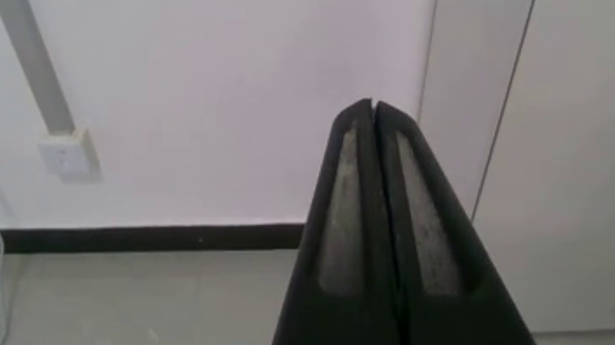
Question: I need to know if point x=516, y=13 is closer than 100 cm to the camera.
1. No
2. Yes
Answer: 2.

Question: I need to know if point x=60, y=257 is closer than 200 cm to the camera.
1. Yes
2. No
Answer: 1.

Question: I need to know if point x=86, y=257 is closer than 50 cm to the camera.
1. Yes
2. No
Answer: 2.

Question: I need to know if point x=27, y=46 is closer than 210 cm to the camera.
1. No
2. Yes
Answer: 2.

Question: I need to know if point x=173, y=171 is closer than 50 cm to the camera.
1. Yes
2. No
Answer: 2.

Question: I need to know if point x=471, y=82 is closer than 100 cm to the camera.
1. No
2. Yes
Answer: 2.

